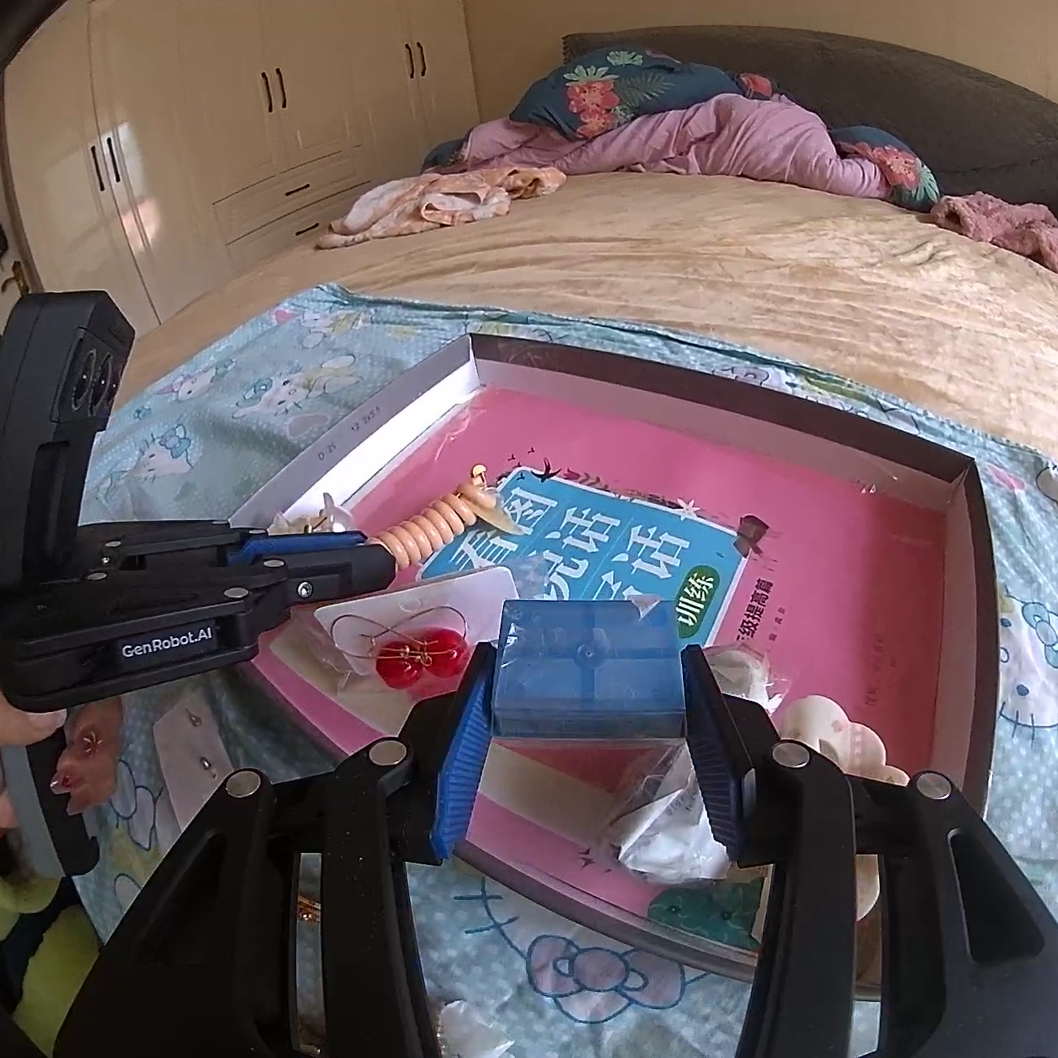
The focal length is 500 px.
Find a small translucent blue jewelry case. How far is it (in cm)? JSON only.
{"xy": [589, 668], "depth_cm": 10.5}
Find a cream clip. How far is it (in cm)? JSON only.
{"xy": [833, 733], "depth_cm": 12.2}
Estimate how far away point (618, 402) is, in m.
0.273
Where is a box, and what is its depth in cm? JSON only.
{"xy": [976, 619], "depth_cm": 14.4}
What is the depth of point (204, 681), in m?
0.165
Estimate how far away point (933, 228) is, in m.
0.747
